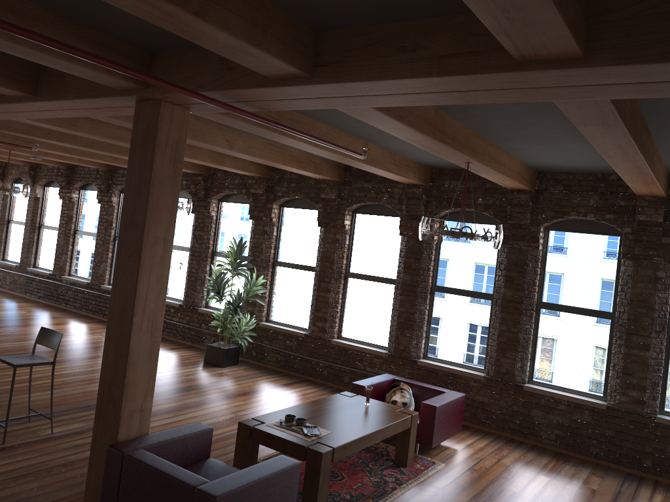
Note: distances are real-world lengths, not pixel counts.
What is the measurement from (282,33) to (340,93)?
1.77ft

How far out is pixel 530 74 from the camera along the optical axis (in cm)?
269

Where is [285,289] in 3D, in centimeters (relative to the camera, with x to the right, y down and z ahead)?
(-83, 110, 970)

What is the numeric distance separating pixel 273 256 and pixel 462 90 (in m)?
7.11

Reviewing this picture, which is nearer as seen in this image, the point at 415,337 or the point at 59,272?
the point at 415,337

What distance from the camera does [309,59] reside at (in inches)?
130

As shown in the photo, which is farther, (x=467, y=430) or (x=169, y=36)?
(x=467, y=430)

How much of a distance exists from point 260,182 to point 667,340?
626 cm

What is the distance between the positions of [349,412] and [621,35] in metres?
4.30

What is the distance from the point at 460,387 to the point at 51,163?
9.94 metres

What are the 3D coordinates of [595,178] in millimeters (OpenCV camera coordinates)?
(3146, -549, 6993)

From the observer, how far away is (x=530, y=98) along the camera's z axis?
10.1ft

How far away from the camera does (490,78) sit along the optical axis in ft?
9.24

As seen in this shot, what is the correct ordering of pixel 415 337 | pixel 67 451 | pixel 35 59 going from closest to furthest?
pixel 35 59
pixel 67 451
pixel 415 337

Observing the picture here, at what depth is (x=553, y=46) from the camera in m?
2.43

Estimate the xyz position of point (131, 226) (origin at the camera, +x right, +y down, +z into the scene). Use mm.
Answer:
(-1507, 17, 4299)

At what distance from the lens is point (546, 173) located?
7317 millimetres

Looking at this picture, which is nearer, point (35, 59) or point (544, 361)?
point (35, 59)

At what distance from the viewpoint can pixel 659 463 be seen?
6.40 meters

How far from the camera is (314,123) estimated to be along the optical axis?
5.82 meters

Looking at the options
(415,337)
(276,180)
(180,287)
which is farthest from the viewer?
(180,287)

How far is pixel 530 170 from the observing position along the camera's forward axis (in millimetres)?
7114

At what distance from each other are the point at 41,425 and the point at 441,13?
553cm
